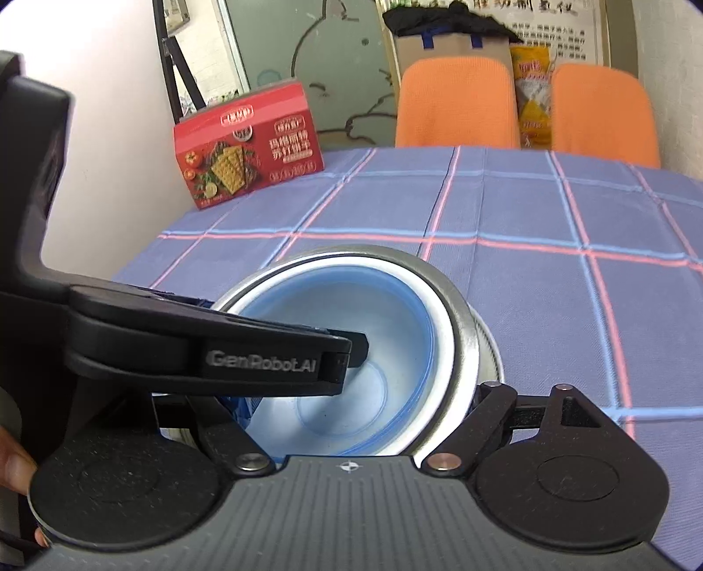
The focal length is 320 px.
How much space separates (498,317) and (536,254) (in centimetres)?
9.0

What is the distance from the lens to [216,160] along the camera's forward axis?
470mm

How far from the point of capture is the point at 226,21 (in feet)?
4.15

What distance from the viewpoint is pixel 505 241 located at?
283 millimetres

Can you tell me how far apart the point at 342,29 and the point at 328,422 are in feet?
5.30

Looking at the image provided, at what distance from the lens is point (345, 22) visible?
3.744ft

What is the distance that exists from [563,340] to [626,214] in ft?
0.76

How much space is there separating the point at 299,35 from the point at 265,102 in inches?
48.64

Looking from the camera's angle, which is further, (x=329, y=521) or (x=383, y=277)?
(x=383, y=277)

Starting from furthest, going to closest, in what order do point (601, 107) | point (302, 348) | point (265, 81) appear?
point (265, 81)
point (601, 107)
point (302, 348)

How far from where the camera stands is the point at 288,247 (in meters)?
0.35

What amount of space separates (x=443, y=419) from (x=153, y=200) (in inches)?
29.34

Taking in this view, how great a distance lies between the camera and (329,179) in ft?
1.57

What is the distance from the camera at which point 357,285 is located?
0.15 meters

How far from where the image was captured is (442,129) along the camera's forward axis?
85.0 centimetres

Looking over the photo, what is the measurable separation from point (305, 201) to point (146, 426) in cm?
40.3

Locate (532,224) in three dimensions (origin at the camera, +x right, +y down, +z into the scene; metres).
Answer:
(0.185, -0.063, 0.296)

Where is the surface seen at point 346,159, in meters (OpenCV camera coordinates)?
(-0.010, -0.220, 0.544)

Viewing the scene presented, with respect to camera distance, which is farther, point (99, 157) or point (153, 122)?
point (153, 122)

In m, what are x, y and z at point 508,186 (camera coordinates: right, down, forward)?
(0.196, -0.125, 0.365)

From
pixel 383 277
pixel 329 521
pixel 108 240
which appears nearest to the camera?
pixel 329 521

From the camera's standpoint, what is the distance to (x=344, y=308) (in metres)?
0.16

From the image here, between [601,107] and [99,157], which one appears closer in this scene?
[99,157]
